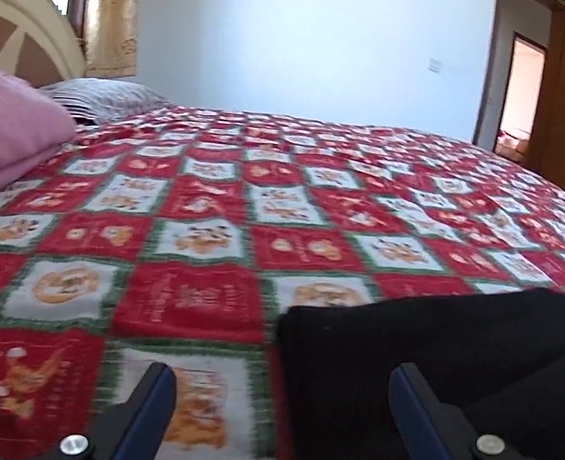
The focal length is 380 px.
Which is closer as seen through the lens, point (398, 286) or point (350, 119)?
point (398, 286)

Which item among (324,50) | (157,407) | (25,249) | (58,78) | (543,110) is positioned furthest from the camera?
(543,110)

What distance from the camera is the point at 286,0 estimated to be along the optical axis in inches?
81.49

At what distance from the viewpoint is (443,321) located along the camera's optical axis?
229 mm

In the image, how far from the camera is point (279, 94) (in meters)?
2.316

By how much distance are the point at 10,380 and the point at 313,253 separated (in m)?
0.266

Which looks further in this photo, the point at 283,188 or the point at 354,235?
the point at 283,188

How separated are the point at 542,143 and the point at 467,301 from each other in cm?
331.3

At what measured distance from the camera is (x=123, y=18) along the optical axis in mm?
1476

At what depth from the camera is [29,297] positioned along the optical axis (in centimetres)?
21.8

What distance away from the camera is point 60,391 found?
6.31 inches

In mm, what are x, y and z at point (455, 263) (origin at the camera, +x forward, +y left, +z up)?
(367, -181, -32)

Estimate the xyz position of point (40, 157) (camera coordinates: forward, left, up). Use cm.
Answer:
(51.6, 39.0, 12.8)

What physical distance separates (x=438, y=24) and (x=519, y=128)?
9.142ft

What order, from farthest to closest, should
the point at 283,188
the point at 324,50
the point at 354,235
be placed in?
1. the point at 324,50
2. the point at 283,188
3. the point at 354,235

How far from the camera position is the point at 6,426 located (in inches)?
5.19

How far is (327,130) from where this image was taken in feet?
3.816

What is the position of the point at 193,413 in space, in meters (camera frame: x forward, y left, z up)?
(0.167, 0.044, -0.090)

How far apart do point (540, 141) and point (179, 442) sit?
3540 millimetres

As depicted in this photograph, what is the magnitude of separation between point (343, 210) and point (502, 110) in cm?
475.3

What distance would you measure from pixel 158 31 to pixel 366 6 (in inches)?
52.06

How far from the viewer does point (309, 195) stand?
20.25 inches

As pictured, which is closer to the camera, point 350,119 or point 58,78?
point 58,78
